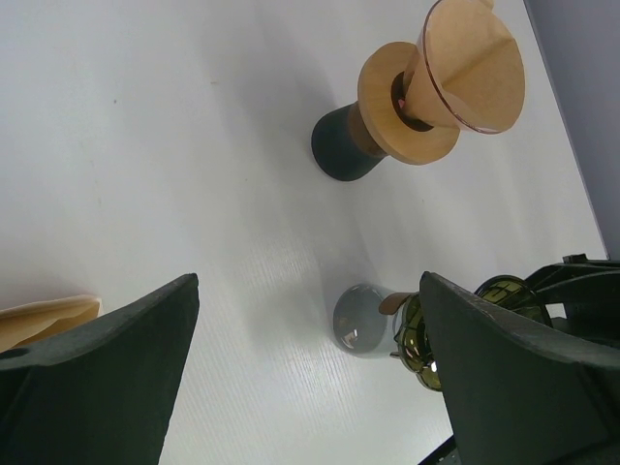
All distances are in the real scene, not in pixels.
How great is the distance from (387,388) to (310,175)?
283 millimetres

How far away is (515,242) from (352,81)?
1.221 feet

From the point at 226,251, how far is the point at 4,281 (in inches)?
7.55

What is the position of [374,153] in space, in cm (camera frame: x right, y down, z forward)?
(6.6, -8.8, 40.7)

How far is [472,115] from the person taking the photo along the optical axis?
29.2 cm

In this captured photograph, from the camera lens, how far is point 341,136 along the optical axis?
42.1 cm

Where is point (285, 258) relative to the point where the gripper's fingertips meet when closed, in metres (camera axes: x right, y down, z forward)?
(-0.030, 0.008, 0.286)

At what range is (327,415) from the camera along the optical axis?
0.436 meters

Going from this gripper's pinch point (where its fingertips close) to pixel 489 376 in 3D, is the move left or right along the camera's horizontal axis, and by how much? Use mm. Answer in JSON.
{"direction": "right", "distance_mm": 45}

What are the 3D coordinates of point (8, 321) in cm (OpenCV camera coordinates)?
(-23.7, 6.6, 29.1)

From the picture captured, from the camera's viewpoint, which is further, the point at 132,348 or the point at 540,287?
the point at 540,287

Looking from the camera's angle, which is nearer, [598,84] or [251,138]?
[251,138]

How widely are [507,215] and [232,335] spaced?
1.566ft

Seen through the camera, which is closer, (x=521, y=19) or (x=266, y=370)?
(x=266, y=370)

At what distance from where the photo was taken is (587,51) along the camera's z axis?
72.2 cm

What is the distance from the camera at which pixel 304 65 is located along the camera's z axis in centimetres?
47.9

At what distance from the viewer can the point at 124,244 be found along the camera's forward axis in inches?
14.28

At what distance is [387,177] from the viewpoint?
516 millimetres

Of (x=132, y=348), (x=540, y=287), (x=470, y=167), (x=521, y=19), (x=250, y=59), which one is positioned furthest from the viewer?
(x=521, y=19)

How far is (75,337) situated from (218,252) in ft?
1.052

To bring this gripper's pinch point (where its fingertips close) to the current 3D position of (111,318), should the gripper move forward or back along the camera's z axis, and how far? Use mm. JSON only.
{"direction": "back", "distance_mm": 51}

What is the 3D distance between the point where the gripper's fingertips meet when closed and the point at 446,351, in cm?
5.6

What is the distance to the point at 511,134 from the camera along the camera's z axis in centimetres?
64.8

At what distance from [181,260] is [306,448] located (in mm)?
250

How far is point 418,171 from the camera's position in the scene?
0.542 metres

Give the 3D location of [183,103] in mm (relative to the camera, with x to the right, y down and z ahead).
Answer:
(-139, -142, 405)

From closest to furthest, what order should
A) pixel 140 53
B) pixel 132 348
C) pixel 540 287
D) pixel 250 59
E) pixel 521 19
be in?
pixel 132 348 → pixel 540 287 → pixel 140 53 → pixel 250 59 → pixel 521 19
